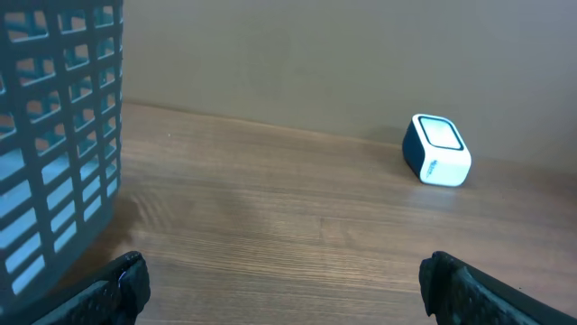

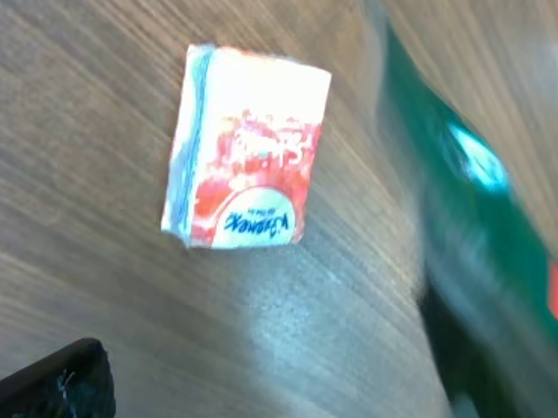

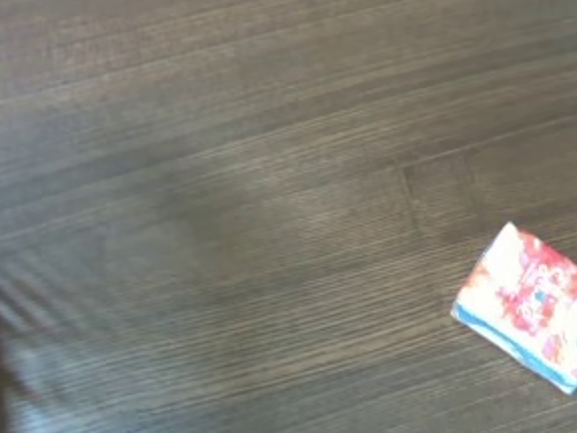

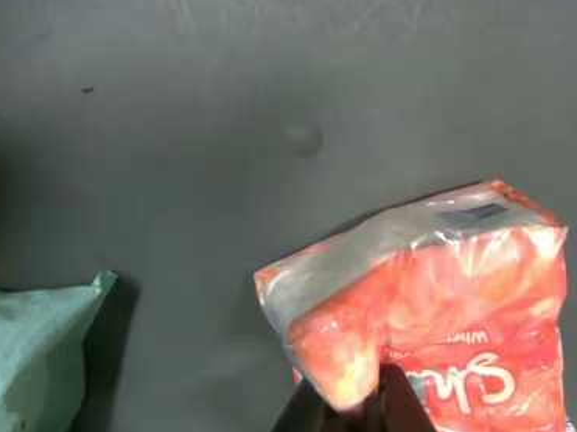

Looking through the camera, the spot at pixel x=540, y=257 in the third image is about 306 mm away.
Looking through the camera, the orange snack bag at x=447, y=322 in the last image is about 95 mm away.
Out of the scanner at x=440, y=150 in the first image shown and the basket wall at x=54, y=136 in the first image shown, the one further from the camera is the scanner.
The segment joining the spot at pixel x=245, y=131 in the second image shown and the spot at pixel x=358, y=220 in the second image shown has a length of 104 mm.
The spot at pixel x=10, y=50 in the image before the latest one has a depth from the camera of 426 mm.
